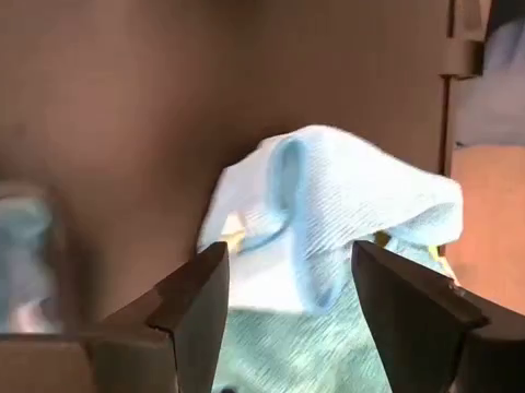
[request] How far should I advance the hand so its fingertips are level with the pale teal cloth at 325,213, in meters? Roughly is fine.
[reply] Around 0.06 m
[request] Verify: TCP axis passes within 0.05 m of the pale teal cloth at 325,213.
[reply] Yes
